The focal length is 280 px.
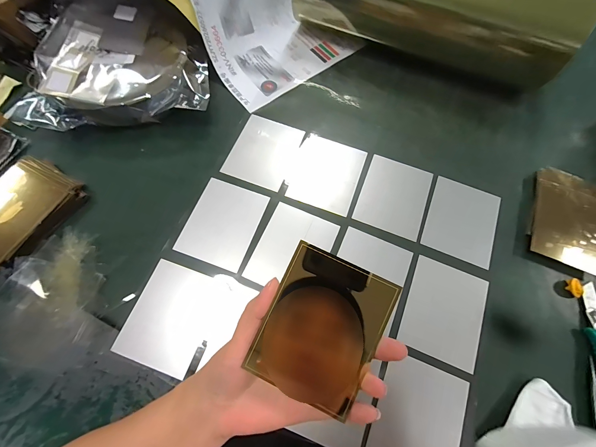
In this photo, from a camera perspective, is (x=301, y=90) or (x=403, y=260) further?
(x=301, y=90)

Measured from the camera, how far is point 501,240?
32.8cm

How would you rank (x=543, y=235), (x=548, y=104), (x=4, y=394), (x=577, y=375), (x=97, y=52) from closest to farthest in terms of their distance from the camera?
(x=577, y=375), (x=543, y=235), (x=97, y=52), (x=548, y=104), (x=4, y=394)

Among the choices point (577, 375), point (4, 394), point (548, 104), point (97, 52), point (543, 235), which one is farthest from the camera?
point (4, 394)

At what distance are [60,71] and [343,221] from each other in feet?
1.280

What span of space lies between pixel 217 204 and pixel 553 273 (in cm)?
40.1

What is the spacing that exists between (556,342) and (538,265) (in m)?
0.081

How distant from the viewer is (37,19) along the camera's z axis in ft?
1.227

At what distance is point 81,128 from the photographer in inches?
13.87

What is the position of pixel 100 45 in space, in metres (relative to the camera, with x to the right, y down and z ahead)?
(-0.258, -0.232, 0.362)

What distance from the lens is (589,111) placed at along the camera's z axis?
41.8 cm

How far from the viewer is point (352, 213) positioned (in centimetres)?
33.7

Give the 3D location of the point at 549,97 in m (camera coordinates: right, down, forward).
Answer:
(0.376, -0.188, 0.416)

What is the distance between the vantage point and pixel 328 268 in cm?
41.0

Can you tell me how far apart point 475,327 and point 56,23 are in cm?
63.0

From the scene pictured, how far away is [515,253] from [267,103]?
368 mm

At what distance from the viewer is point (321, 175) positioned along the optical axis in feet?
1.169

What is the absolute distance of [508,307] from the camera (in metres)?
0.301

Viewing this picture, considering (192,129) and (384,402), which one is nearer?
(384,402)

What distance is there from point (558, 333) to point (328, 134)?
343 millimetres

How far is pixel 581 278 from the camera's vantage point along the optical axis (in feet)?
1.018

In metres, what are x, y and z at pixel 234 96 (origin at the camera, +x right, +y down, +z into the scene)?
(-0.090, -0.180, 0.394)

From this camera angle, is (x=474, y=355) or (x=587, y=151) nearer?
(x=474, y=355)
